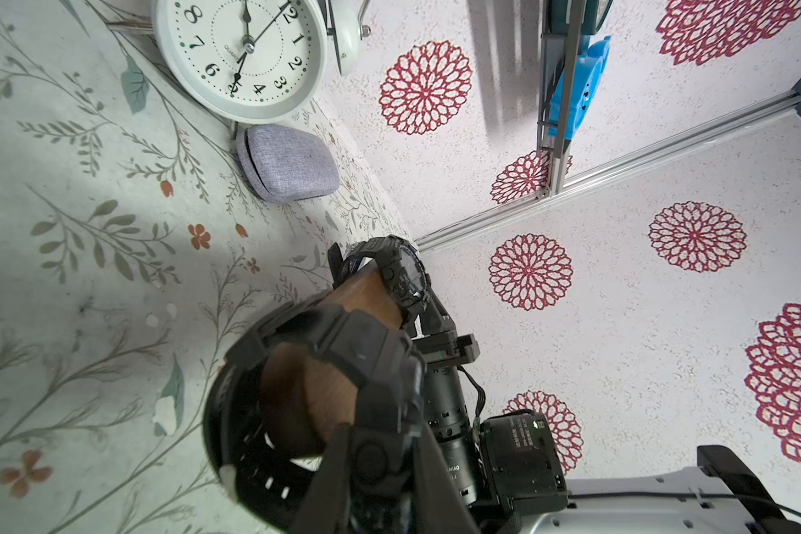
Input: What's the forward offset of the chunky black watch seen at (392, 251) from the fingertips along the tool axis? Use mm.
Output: The remaining forward travel before the fingers are even with the chunky black watch seen at (392, 251) is 145mm.
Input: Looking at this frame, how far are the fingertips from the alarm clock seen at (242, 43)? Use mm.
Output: Measured at the fingertips, my distance to the alarm clock seen at (242, 43) is 228mm.
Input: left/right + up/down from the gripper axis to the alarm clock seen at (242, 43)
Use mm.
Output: In gripper coordinates, pointing the fingers straight at the alarm clock seen at (242, 43) calls for a shift of 93mm left and 117mm up.
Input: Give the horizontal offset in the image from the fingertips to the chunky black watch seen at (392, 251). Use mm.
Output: The side-to-side move that centers the gripper on the chunky black watch seen at (392, 251) is 3mm right.
